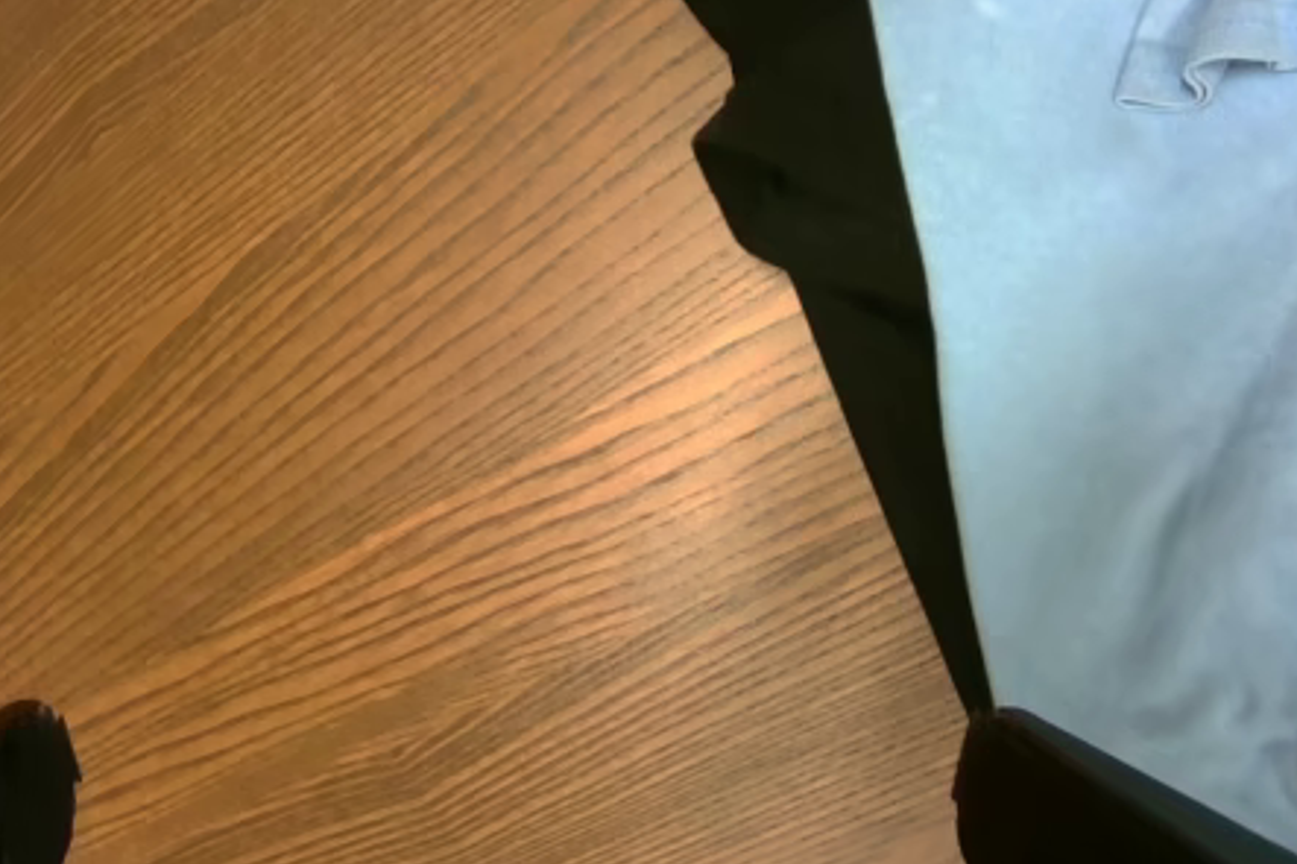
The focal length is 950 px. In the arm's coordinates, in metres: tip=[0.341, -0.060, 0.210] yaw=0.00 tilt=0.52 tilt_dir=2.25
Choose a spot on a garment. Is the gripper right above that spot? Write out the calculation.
Garment: at (1195, 262)
Spot straight below the gripper: (751, 499)
Gap right in the picture ~ 0.113 m
Gap up in the picture ~ 0.069 m
Picture right, in the arm's axes = (cos(yaw), sin(yaw)) = (cos(0.00), sin(0.00)) = (1.000, 0.000)
Picture up, in the arm's axes = (-sin(yaw), cos(yaw)) = (0.000, 1.000)
Move = gap right * picture right + gap up * picture up = 0.113 * (1.000, 0.000) + 0.069 * (0.000, 1.000) = (0.113, 0.069) m
Target = tip + move = (0.341, -0.060) + (0.113, 0.069) = (0.454, 0.009) m
Distance to move = sqrt(0.113**2 + 0.069**2) = 0.132 m
Lined up (within 0.02 m)? 0.132 >= 0.02, so no
